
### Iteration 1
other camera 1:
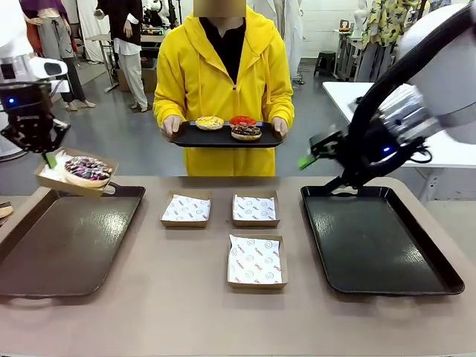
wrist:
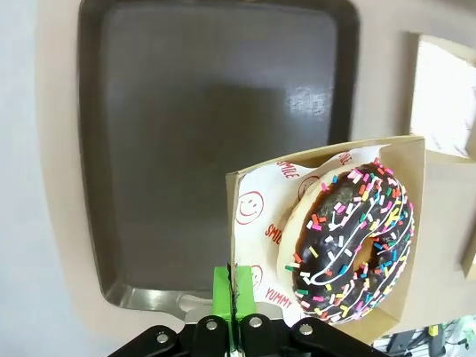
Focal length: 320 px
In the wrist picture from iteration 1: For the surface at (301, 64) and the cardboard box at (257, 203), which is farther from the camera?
The surface at (301, 64).
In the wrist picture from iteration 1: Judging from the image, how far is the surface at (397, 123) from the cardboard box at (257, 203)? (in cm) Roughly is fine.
Around 28 centimetres.

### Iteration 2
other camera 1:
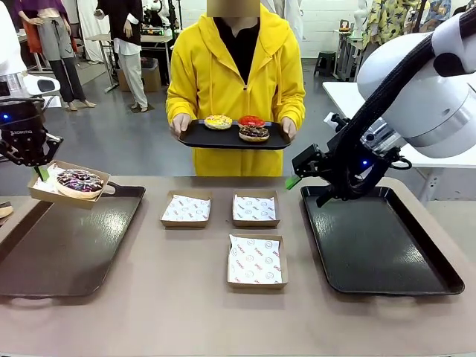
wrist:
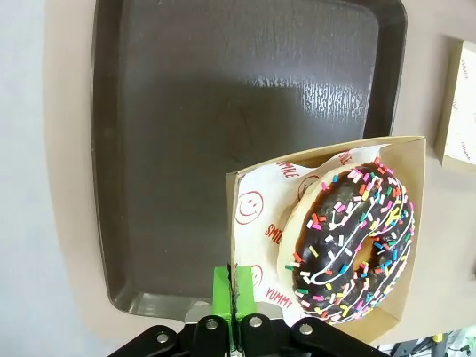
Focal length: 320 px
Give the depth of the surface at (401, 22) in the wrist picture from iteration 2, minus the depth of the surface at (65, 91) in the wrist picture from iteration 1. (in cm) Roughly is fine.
-6 centimetres.
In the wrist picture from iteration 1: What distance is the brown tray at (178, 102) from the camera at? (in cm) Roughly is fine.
Around 33 centimetres.
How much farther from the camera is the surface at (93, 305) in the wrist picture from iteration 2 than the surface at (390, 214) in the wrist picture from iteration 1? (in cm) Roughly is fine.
23 centimetres.
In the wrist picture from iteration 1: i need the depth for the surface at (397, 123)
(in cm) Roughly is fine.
Around 35 centimetres.
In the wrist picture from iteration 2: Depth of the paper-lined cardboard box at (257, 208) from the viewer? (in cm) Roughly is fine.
Around 15 centimetres.
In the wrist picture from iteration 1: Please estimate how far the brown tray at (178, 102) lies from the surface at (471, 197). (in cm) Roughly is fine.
Around 43 centimetres.
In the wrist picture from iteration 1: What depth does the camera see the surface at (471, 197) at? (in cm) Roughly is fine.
Around 39 centimetres.
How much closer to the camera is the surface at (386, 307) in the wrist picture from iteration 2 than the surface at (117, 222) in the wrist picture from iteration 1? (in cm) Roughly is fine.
16 centimetres.
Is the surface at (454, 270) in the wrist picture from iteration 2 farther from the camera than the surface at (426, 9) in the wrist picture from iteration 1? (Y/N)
Y.
